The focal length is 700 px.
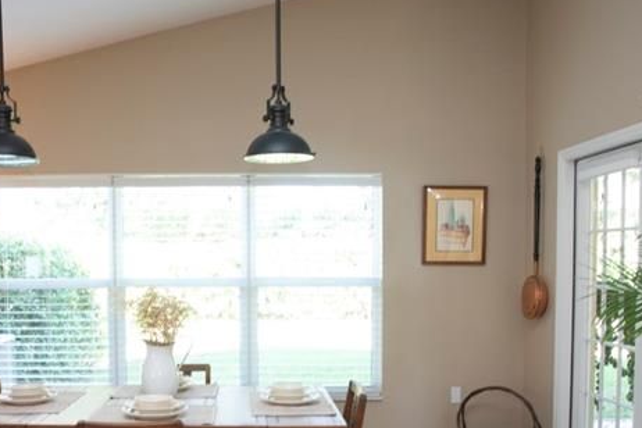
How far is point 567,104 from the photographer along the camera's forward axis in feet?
15.1

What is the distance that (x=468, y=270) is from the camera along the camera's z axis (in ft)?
16.7

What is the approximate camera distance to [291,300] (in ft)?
16.1

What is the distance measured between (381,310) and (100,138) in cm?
230

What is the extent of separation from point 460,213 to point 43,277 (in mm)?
2964

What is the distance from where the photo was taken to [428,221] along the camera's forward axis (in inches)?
198

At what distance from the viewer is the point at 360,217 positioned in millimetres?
5022

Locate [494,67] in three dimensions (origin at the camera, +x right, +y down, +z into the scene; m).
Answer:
(1.18, -0.99, 5.21)

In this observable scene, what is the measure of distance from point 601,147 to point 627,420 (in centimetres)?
152

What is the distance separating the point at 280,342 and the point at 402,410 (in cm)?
100

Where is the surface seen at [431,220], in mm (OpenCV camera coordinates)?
(752, 66, 5041)

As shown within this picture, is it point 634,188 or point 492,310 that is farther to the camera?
point 492,310

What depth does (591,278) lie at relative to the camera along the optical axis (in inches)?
176

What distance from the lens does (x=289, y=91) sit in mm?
4979

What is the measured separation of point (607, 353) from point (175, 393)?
2.52 metres

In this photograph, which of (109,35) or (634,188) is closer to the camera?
(634,188)

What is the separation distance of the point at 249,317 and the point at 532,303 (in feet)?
6.28

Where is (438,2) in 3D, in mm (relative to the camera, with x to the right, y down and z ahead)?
(781, -1429, 5187)

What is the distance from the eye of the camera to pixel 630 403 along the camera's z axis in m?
3.91

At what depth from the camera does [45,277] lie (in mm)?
4740
